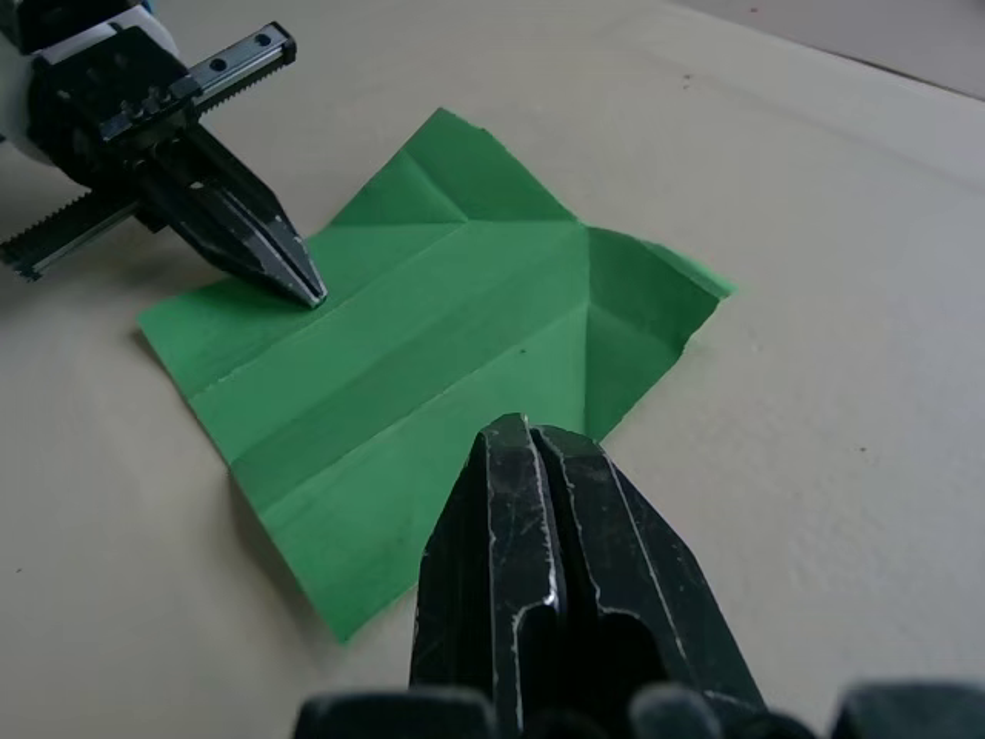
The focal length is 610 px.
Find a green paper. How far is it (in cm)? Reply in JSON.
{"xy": [480, 307], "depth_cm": 21.2}
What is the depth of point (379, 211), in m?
0.25
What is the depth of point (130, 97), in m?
0.20
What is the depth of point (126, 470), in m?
0.19
